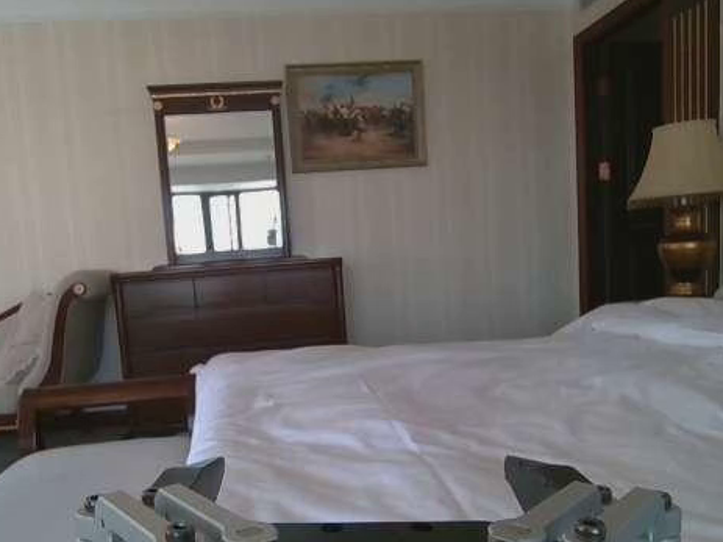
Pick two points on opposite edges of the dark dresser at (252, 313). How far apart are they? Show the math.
Actual size ~ 113.5 cm
Edge pixels: (119, 325), (344, 305)
Size in pixels = sqrt((344 - 119)**2 + (325 - 305)**2) = 226 px
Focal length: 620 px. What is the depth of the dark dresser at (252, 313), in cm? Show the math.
Depth = focal length * actual size / size in pixels = 620 * 113.5 / 226 = 311.4 cm
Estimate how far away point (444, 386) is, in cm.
111.6
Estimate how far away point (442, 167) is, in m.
3.685
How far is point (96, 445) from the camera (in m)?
1.512
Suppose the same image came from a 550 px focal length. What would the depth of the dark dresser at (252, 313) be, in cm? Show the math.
Depth = focal length * actual size / size in pixels = 550 * 113.5 / 226 = 276.2 cm
